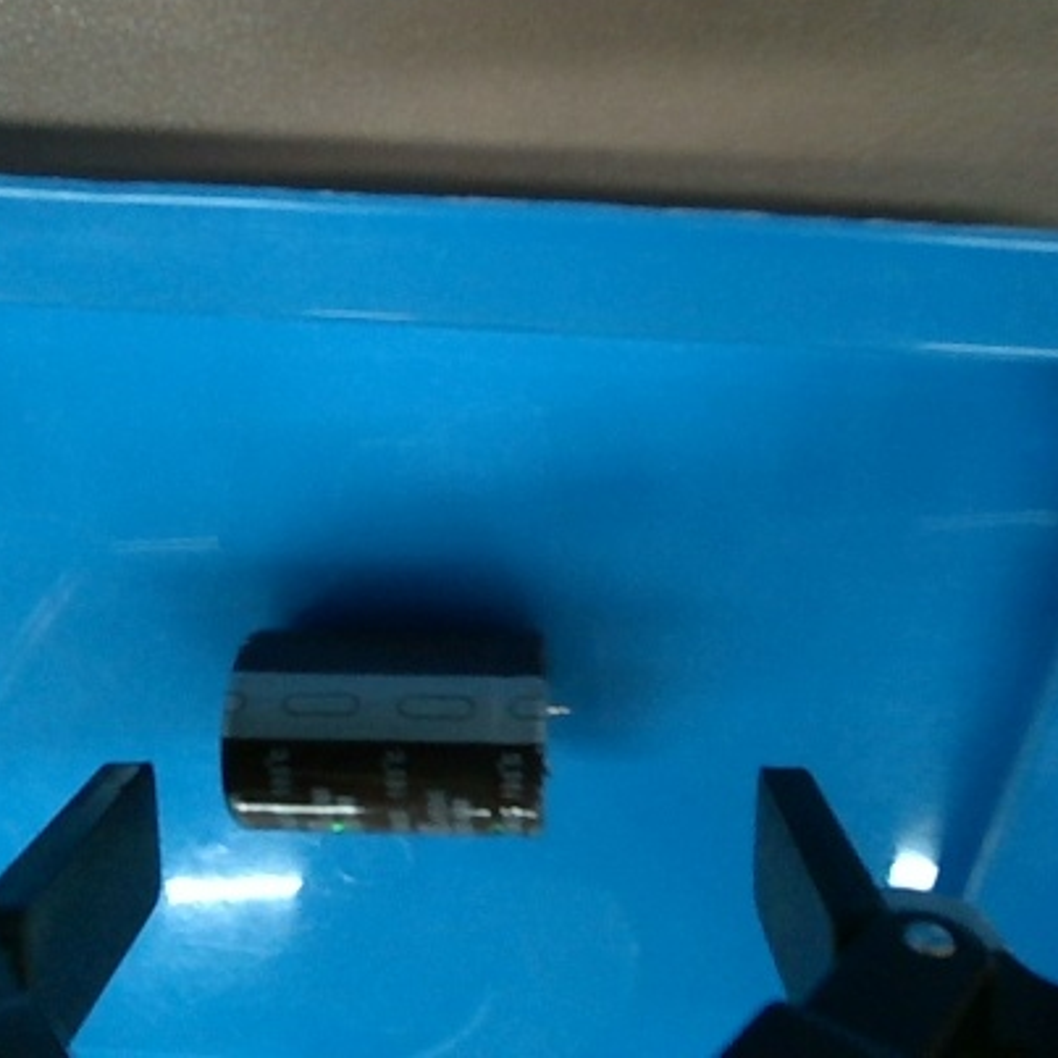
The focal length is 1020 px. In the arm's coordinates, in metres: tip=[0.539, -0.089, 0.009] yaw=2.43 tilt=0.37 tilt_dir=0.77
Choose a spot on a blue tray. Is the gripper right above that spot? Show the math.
Blue tray: at (460, 269)
Where the gripper would land: (464, 748)
Error right in the image: about 0.006 m
Error up in the image: about 0.097 m
Image right, in the arm's axes = (cos(yaw), sin(yaw)) = (cos(2.43), sin(2.43)) = (-0.757, 0.653)
Image up, in the arm's axes = (-sin(yaw), cos(yaw)) = (-0.653, -0.757)
Move = error right * image right + error up * image up = 0.006 * (-0.757, 0.653) + 0.097 * (-0.653, -0.757) = (-0.068, -0.070) m
Goal = tip + move = (0.539, -0.089) + (-0.068, -0.070) = (0.471, -0.159) m
Distance to move = sqrt((-0.068)^2 + (-0.070)^2) = 0.098 m
Lined up (within 0.02 m)? 0.098 >= 0.02, so no
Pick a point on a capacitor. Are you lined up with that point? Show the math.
Capacitor: at (389, 739)
Where the gripper would land: (464, 748)
Error right in the image: about -0.007 m
Error up in the image: about 0.027 m
Image right, in the arm's axes = (cos(yaw), sin(yaw)) = (cos(2.43), sin(2.43)) = (-0.757, 0.653)
Image up, in the arm's axes = (-sin(yaw), cos(yaw)) = (-0.653, -0.757)
Move = error right * image right + error up * image up = -0.007 * (-0.757, 0.653) + 0.027 * (-0.653, -0.757) = (-0.012, -0.025) m
Goal = tip + move = (0.539, -0.089) + (-0.012, -0.025) = (0.527, -0.114) m
Distance to move = sqrt((-0.012)^2 + (-0.025)^2) = 0.028 m
Lined up (within 0.02 m)? 0.028 >= 0.02, so no
